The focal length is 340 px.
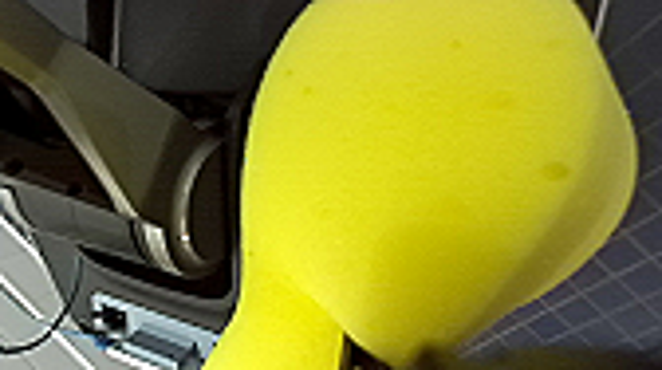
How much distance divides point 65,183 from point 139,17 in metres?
0.233

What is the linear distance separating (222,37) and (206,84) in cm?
4.6

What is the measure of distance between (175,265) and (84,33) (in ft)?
0.850

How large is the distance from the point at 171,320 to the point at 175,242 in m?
0.181

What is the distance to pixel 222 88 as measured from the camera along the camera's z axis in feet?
1.066

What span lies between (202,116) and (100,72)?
16.0cm

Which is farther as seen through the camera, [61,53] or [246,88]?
[246,88]

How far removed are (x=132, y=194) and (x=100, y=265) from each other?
0.681 feet

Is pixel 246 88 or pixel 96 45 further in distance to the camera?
pixel 96 45

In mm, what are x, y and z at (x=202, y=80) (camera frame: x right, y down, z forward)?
(-114, -104, 330)

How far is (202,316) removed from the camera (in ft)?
1.165

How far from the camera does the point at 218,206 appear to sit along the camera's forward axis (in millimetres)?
262

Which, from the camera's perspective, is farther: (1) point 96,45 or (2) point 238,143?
(1) point 96,45

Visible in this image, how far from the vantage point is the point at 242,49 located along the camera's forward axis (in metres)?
0.308

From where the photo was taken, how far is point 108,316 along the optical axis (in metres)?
0.403

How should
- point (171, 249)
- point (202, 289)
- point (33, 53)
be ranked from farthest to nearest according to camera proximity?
point (202, 289)
point (171, 249)
point (33, 53)

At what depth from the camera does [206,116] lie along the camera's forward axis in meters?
0.341

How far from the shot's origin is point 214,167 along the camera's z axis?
24.9cm

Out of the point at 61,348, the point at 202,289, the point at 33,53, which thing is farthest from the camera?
the point at 61,348

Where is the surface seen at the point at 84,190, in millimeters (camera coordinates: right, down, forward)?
(-135, 2, 195)

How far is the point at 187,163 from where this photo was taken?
0.233 meters

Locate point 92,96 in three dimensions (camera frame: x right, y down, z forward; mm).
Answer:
(-121, -49, 181)

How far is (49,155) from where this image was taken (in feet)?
0.594
